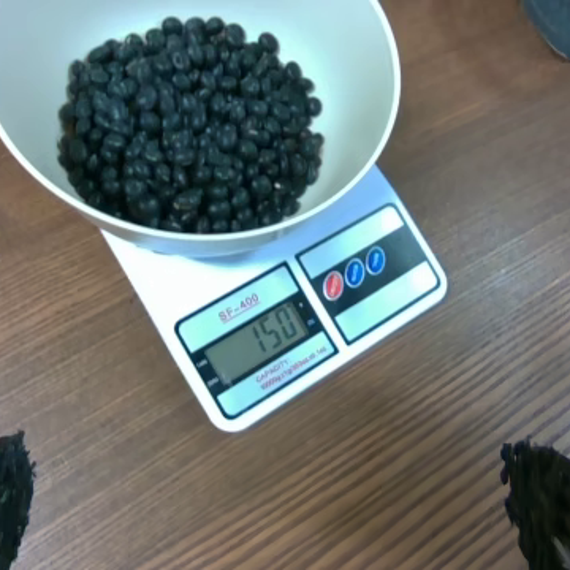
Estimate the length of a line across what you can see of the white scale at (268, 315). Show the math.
Actual size: about 15.0 cm
Edge pixels: (163, 337), (398, 200)
Size in pixels = sqrt((398 - 163)^2 + (337 - 200)^2) = 272 px
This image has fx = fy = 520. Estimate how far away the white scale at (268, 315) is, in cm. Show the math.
Distance from the camera = focal length * actual size / size in pixels = 520 * 15.0 / 272 = 28.7 cm
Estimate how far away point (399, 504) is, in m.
0.27
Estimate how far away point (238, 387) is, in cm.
25.5
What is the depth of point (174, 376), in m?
0.27
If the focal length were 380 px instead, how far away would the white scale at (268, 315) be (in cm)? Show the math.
Distance from the camera = focal length * actual size / size in pixels = 380 * 15.0 / 272 = 21.0 cm
